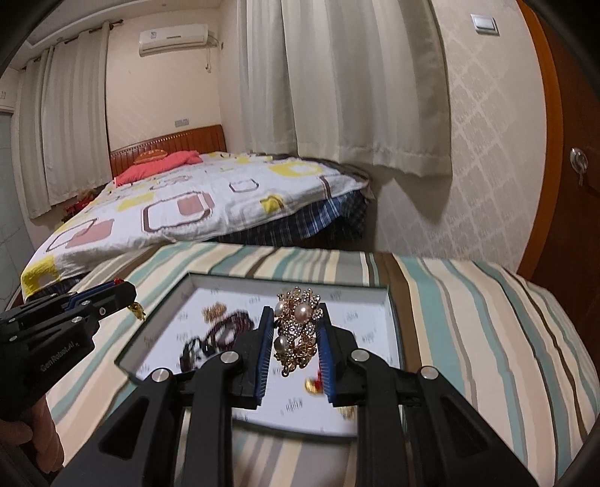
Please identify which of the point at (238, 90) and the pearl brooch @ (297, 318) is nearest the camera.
pearl brooch @ (297, 318)
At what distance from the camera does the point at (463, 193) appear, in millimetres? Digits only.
602
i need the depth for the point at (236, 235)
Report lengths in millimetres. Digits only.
751
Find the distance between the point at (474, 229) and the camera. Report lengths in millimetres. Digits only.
606
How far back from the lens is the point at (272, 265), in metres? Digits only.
0.421
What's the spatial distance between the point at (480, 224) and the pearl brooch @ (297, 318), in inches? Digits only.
31.4
